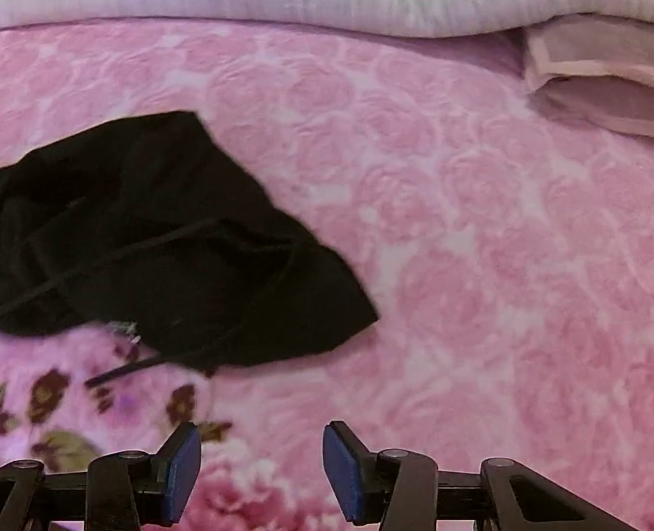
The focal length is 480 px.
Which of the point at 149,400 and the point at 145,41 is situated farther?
the point at 145,41

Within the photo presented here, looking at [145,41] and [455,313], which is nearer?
[455,313]

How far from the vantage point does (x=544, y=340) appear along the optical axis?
0.483m

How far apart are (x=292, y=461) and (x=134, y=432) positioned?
5.63 inches

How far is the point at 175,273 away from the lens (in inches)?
18.50

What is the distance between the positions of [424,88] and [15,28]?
859 mm

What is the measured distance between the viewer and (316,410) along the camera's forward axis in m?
0.419

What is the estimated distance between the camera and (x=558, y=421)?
430 millimetres

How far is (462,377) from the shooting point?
0.453 metres

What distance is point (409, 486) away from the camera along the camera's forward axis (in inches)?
3.14

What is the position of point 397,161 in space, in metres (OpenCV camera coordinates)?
(0.092, -0.134, 0.609)

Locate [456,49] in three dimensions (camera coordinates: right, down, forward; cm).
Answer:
(24.0, -38.7, 77.9)

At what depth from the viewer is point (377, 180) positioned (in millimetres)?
588

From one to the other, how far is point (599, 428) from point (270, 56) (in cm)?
68.7

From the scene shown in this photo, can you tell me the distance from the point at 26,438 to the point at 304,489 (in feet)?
0.880

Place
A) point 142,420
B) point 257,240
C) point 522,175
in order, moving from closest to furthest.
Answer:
point 142,420 < point 257,240 < point 522,175

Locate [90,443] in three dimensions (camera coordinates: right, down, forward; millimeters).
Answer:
(-210, 159, 372)

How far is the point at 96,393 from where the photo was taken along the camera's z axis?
0.400m

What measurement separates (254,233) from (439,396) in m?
0.246

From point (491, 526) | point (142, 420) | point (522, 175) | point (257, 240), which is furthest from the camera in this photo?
point (522, 175)

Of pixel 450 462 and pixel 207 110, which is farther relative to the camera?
pixel 207 110

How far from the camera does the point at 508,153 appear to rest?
64.4 centimetres

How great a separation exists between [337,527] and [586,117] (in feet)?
2.421
